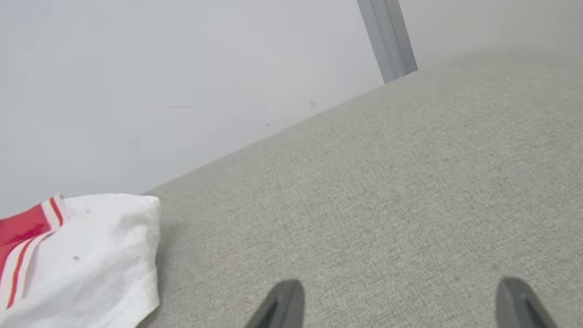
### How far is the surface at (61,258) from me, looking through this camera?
29.6 centimeters

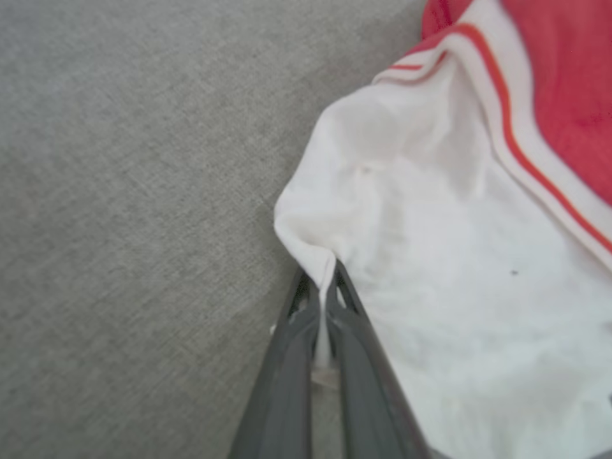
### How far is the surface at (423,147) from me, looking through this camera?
11.9 centimeters

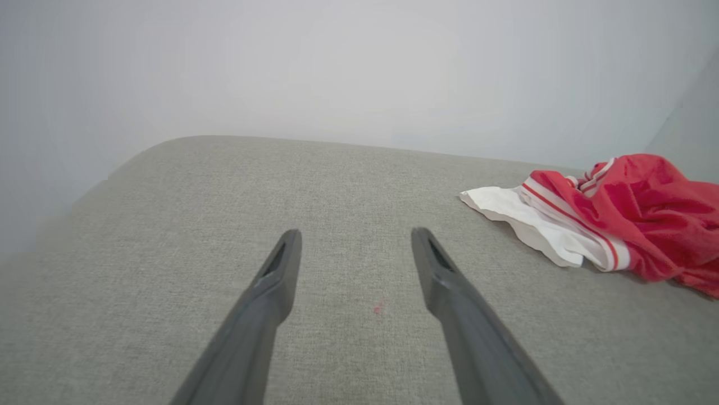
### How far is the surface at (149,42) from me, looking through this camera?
48.9 centimeters

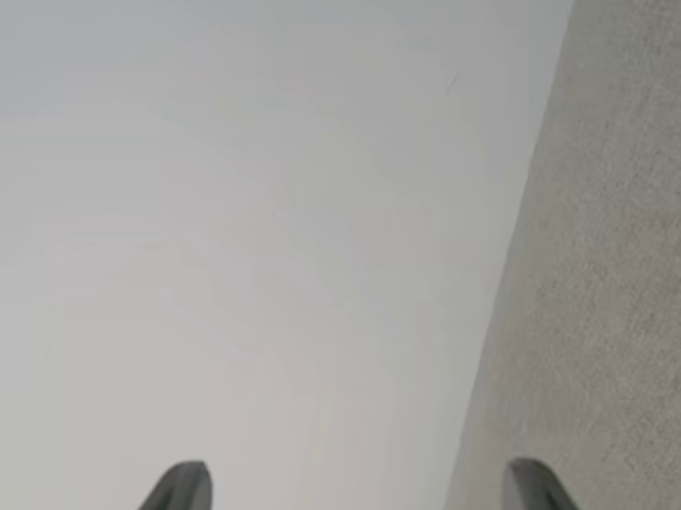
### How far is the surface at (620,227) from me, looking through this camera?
26.6 centimeters

